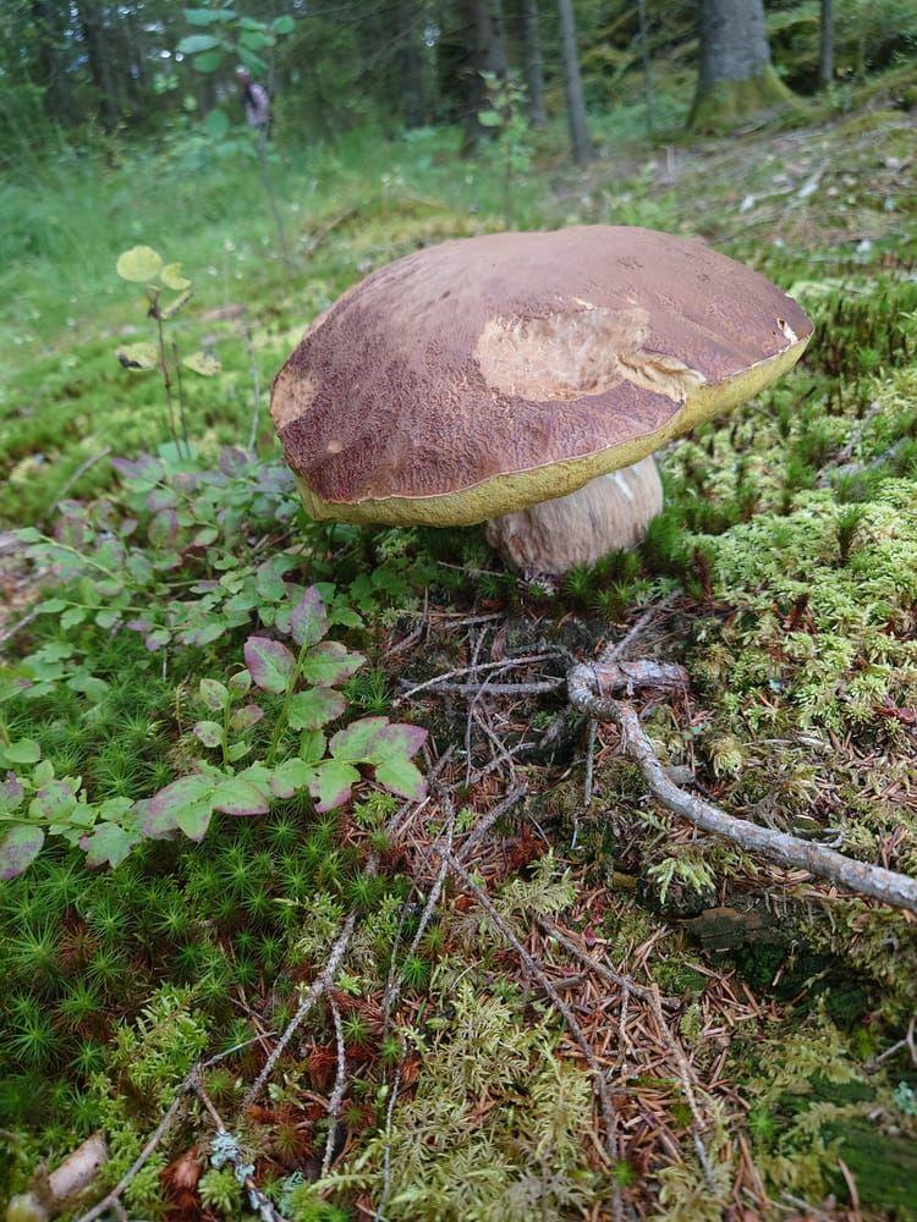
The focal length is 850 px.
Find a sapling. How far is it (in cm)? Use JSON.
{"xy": [162, 312], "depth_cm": 43.0}
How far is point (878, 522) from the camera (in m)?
0.35
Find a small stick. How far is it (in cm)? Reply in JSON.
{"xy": [303, 1007], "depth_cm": 26.3}
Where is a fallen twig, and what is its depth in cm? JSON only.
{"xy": [338, 1088], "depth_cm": 25.1}
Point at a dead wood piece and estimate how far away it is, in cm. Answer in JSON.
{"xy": [640, 676], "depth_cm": 32.6}
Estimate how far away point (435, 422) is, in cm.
27.3
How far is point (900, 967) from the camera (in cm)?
24.0
